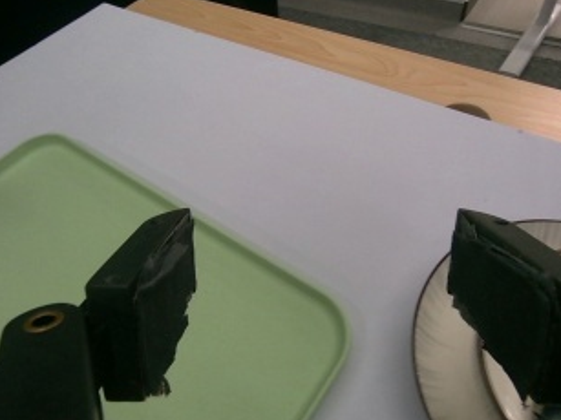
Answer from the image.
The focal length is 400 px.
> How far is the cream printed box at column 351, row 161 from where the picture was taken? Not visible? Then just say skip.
skip
> Determine the distance from point column 148, row 262 to point column 457, row 61.
~155.7cm.
> Does the photo show a cream plate? (Y/N)
Y.
